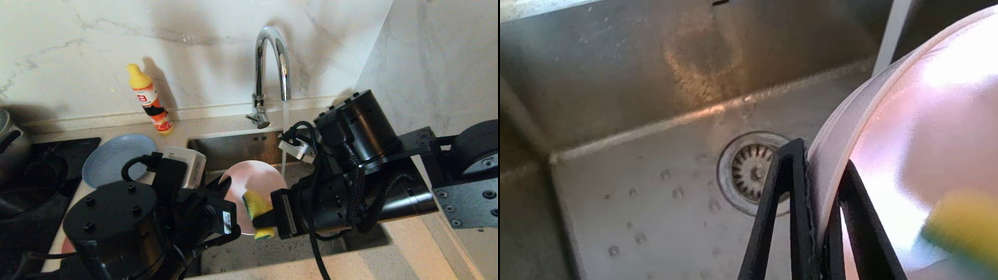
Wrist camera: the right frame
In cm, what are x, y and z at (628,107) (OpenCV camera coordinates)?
(-13.7, -3.6, 53.2)

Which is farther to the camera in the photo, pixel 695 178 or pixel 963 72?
pixel 695 178

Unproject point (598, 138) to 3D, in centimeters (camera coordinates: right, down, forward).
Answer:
(-18.0, 0.0, 55.8)

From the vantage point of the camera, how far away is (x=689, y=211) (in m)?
0.531

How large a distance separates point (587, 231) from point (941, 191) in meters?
0.428

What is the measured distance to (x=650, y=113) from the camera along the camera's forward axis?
55.7 centimetres

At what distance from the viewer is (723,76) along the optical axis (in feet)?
1.816

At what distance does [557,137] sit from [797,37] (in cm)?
29.9

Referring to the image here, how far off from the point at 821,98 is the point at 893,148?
0.452 metres

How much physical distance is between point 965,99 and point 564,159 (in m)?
0.486

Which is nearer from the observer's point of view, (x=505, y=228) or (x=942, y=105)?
(x=942, y=105)

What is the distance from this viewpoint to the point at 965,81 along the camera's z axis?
0.168m

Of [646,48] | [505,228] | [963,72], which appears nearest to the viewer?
[963,72]

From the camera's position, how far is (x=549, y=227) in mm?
469

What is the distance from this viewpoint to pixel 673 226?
0.522 m

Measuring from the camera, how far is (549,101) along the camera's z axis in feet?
1.572

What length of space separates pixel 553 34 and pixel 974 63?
365 millimetres

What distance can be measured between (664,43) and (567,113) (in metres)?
0.133

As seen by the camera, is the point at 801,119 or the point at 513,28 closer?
the point at 513,28

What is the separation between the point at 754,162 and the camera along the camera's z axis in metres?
0.567

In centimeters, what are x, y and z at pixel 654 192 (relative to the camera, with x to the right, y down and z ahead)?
(-11.1, 6.3, 54.0)

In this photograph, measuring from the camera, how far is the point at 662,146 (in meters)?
0.570

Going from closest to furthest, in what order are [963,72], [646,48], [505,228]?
[963,72] → [505,228] → [646,48]
